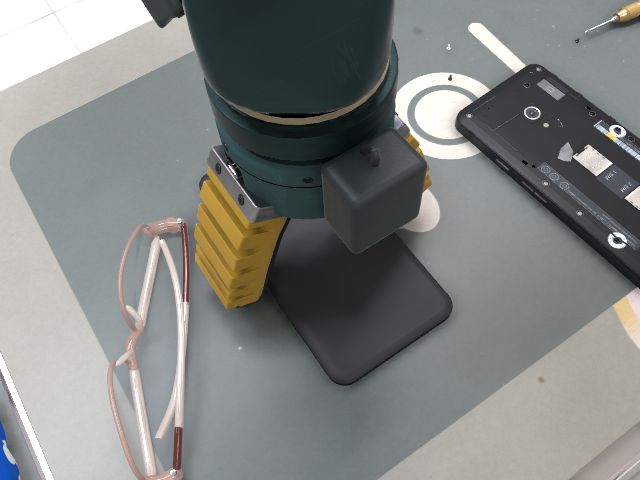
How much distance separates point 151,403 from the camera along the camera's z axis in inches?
11.65

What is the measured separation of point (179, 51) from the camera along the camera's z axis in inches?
16.15

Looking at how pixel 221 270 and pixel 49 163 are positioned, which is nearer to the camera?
pixel 221 270

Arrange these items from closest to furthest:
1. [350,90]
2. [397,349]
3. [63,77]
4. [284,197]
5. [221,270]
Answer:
[350,90]
[284,197]
[221,270]
[397,349]
[63,77]

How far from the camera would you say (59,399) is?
0.980ft

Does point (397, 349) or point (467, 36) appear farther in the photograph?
point (467, 36)

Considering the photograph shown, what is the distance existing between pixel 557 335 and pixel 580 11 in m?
0.236

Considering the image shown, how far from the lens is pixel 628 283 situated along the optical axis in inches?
12.38

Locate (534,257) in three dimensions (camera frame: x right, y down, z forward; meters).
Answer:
(0.114, 0.009, 0.324)

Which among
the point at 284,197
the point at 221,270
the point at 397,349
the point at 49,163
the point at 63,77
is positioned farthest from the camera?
the point at 63,77

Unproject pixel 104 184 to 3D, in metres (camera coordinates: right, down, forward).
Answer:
(-0.127, -0.033, 0.360)

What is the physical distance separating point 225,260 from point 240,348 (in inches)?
2.20

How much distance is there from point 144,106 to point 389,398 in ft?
0.778

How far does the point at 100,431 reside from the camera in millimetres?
290

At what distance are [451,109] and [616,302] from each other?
0.484 ft

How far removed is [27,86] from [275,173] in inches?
10.43

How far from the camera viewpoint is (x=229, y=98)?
186 mm

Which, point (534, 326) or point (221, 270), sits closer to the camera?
point (221, 270)

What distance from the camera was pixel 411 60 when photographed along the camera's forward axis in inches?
15.61

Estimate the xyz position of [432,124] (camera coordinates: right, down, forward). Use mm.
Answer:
(68, -70, 370)

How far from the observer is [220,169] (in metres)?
0.249

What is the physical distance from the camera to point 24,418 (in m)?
0.297
